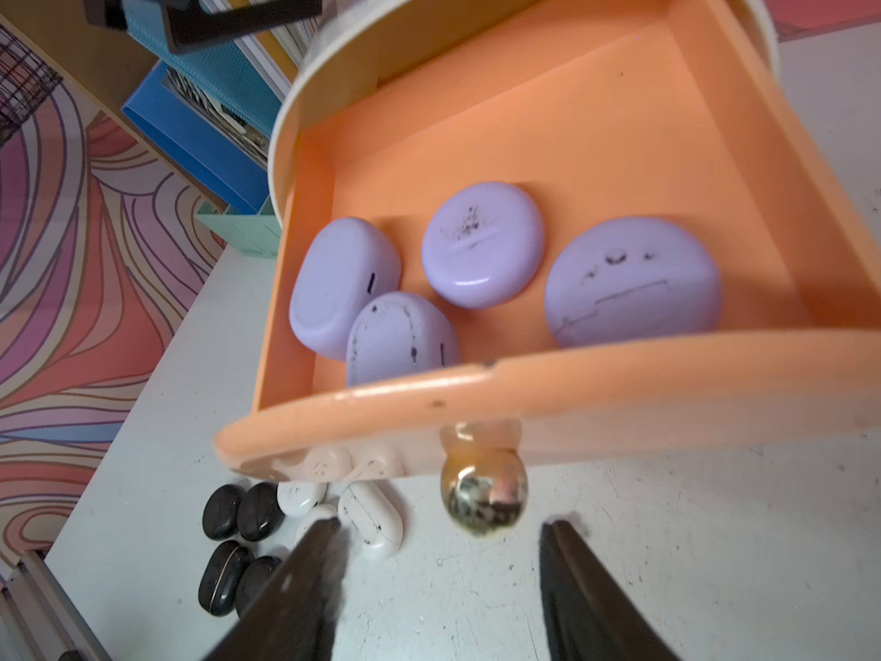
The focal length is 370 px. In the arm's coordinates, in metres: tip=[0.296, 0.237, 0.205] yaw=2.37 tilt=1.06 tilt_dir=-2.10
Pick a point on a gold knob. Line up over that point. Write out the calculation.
Gold knob: pixel (481, 498)
Where the gripper would land: (565, 562)
Gap right in the image ≈ 0.011 m, ignoring height (the point only appears left of the landing spot because of the viewpoint)
Gap up in the image ≈ 0.008 m
Image right, in the arm's axes = (cos(yaw), sin(yaw)) = (cos(2.37), sin(2.37)) = (-0.717, 0.697)
Image up, in the arm's axes = (-sin(yaw), cos(yaw)) = (-0.697, -0.717)
Move = gap right × image right + gap up × image up = 0.011 × (-0.717, 0.697) + 0.008 × (-0.697, -0.717) = (-0.013, 0.002) m
New position = tip + move = (0.296, 0.237) + (-0.013, 0.002) = (0.283, 0.239) m
Distance to move = √((-0.013)² + 0.002²) = 0.013 m
Lined up already (within 0.02 m)? 0.013 < 0.02, so yes
